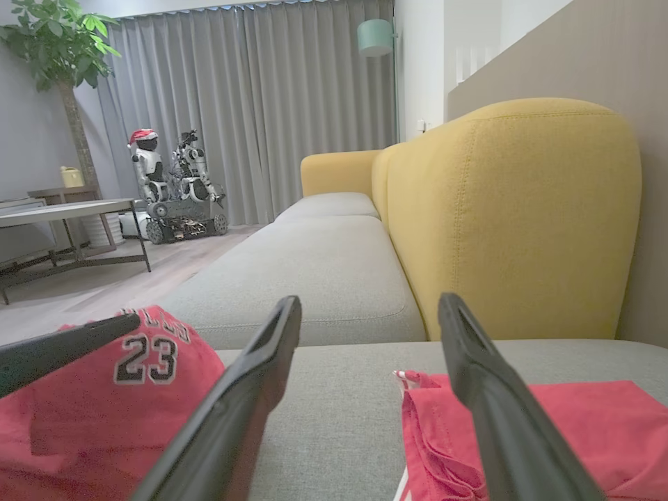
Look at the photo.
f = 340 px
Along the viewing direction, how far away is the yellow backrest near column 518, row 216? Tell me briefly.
Depth: 478mm.
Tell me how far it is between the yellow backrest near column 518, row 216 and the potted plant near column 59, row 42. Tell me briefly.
Somewhere around 3663mm.
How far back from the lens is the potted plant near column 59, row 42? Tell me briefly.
Somewhere near 2825mm.
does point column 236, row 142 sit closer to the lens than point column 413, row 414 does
no
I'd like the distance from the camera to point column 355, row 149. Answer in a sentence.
The camera is 3657mm from point column 355, row 149.
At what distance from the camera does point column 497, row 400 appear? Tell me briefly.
Looks like 66mm.
